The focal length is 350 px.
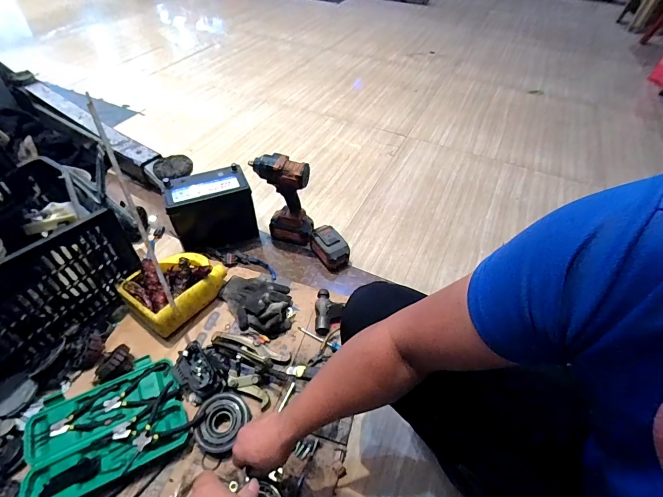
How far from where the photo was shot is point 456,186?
137.6cm

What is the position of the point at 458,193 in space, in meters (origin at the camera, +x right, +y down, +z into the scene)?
(0.486, -0.210, 1.335)

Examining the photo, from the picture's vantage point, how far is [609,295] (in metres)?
0.214

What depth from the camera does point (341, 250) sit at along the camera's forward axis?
3.307ft

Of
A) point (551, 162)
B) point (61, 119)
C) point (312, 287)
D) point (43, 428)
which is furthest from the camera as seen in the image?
point (551, 162)

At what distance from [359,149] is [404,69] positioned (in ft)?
3.626

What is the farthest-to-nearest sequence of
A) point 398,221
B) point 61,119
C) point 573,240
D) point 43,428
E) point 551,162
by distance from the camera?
point 551,162, point 61,119, point 398,221, point 43,428, point 573,240

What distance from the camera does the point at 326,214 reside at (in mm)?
1213

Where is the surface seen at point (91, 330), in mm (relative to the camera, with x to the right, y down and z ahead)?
(-591, 203, 856)

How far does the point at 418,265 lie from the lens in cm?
108.1

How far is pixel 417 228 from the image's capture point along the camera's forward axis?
46.59 inches

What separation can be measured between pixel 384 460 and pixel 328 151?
1150 mm

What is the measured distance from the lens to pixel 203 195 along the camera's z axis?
3.133 ft

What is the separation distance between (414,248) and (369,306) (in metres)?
0.586

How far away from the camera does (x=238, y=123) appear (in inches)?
64.11

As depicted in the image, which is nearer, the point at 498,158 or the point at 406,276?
the point at 406,276

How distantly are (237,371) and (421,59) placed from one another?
2250mm

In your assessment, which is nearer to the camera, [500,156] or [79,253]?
[79,253]

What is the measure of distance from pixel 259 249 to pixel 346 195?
1.307 feet

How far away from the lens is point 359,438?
73.6 cm

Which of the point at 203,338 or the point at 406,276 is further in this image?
the point at 406,276

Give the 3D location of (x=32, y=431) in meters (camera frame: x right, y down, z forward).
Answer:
(-0.617, 0.376, 0.716)

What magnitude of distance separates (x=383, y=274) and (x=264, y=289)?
1.178ft
